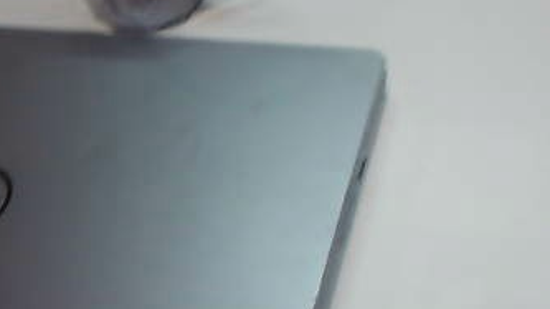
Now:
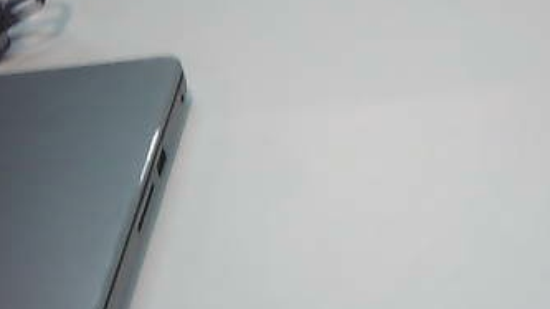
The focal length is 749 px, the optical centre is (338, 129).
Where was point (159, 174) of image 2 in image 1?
[358, 183]
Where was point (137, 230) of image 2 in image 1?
[338, 245]
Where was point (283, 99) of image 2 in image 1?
[483, 114]
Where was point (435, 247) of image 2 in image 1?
out of view
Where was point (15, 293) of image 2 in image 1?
[228, 296]
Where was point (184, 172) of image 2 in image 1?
[379, 180]
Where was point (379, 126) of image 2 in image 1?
out of view
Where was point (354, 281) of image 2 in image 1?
out of view
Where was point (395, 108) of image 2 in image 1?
out of view
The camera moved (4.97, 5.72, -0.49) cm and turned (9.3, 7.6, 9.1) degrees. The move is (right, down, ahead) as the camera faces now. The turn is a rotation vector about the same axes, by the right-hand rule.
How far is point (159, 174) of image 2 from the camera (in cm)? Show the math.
Same point in image 1: (358, 183)
Lens distortion: small
Without the rotation = (358, 183) rotated by (-9.3, -7.6, -9.1) degrees = (276, 312)
Shift in y = 312 - 174 = 138 px
Pixels from centre = 312 - 129 = 183 px
Depth = (focal length * move down - pixels from centre * move ahead) / shift = (749 * 5.72 - 183 * (-0.49)) / 138 = (4284.28 - (-89.67)) / 138 = 4373.95 / 138 = 31.7 cm
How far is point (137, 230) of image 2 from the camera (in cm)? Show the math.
Same point in image 1: (338, 245)
Lens distortion: small
Without the rotation = (338, 245) rotated by (-9.3, -7.6, -9.1) degrees = (266, 381)
Shift in y = 381 - 230 = 151 px
Pixels from centre = 381 - 129 = 252 px
Depth = (focal length * move down - pixels from centre * move ahead) / shift = (749 * 5.72 - 252 * (-0.49)) / 151 = (4284.28 - (-123.48)) / 151 = 4407.76 / 151 = 29.2 cm
